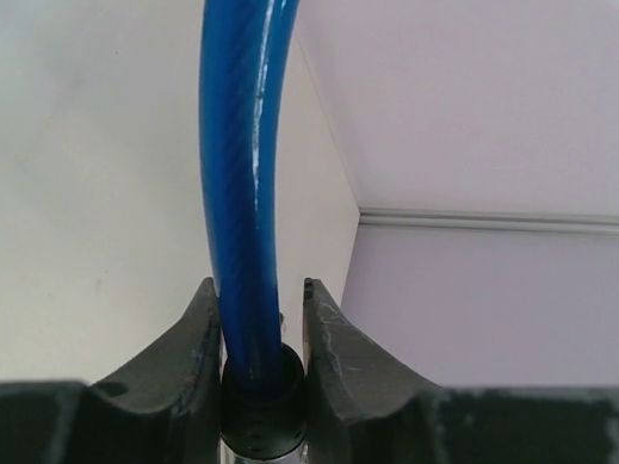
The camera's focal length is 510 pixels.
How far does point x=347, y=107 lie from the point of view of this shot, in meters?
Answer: Approximately 0.815 meters.
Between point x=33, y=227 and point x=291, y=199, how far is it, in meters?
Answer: Approximately 0.423 meters.
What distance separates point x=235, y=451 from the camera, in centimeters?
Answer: Approximately 11.2 centimeters.
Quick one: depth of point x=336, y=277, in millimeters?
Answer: Approximately 917 millimeters.
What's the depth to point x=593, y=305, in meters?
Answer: Approximately 0.880 meters.
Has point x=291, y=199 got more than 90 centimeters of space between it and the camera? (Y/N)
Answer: N.
